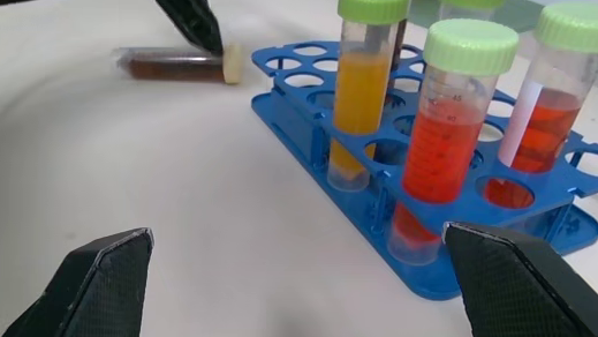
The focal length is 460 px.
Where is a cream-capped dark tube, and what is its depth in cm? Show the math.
Pixel: (146, 64)
Opposite edges: (118, 64), (242, 64)
Span in the image = 242 − 118 = 124 px
Physical span ≈ 11.1 cm
Depth = focal length × physical span ÷ span in the image = 460 × 11.1 ÷ 124 = 41.2 cm
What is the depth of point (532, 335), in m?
0.071
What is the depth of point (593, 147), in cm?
24.5
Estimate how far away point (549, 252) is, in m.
0.075
